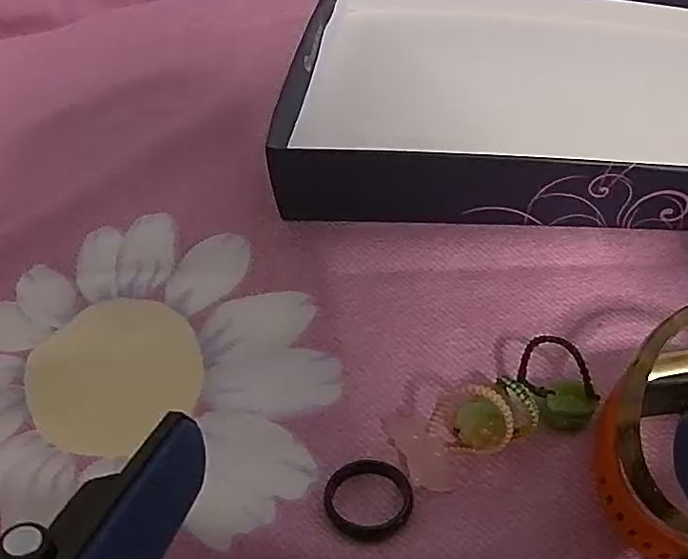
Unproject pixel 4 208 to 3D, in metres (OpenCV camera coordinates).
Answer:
(-0.156, -0.029, 0.232)

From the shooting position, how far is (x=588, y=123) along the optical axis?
0.238 meters

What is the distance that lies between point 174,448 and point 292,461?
0.182ft

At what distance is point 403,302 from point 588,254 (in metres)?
0.068

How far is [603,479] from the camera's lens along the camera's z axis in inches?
4.99

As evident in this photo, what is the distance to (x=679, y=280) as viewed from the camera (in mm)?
179

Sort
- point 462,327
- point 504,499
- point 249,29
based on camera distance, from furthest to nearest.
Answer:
point 249,29
point 462,327
point 504,499

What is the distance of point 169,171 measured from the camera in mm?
237

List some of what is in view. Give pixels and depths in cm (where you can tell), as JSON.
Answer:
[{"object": "big printed daisy", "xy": [117, 374], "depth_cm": 17.3}, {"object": "orange-strapped watch", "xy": [632, 511], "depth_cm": 11.4}, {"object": "pale pink charm", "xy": [428, 460], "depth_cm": 14.9}, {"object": "dark cord", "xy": [553, 340]}, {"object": "small black ring", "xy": [368, 494]}]

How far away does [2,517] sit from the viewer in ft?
0.461

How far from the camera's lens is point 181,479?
0.338ft

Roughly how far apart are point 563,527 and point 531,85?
206 mm

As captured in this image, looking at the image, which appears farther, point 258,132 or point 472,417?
point 258,132

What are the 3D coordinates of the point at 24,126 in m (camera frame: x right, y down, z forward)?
(-0.176, -0.078, 0.275)

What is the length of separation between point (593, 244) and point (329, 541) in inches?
5.27

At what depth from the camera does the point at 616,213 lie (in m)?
0.191

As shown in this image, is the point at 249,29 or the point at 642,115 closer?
the point at 642,115

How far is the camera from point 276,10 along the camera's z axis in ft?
1.053
